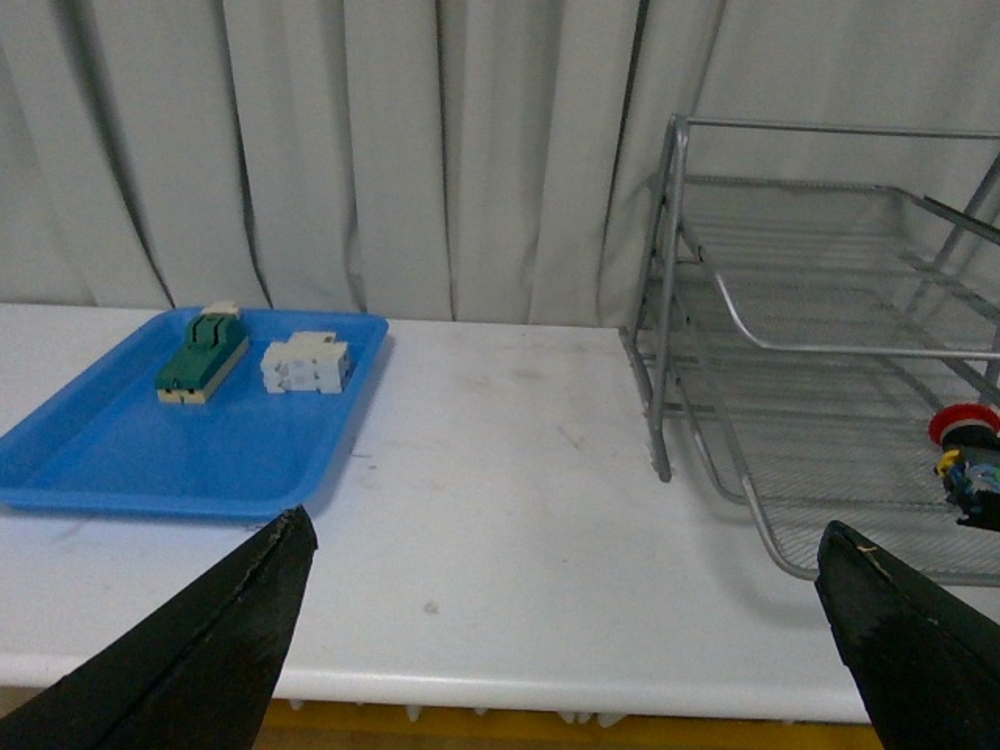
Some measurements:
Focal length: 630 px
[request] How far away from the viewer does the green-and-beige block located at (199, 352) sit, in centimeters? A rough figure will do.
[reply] Close to 62 centimeters.
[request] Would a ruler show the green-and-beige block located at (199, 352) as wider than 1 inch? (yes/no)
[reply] Yes
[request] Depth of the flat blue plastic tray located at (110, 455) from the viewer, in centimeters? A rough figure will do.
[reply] I'd estimate 53 centimeters.
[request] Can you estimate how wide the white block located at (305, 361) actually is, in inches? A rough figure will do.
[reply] Approximately 3 inches.
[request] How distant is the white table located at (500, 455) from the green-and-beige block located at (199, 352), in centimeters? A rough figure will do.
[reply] Roughly 33 centimeters in a straight line.
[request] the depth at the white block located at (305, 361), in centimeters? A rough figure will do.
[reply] Estimated at 60 centimeters.
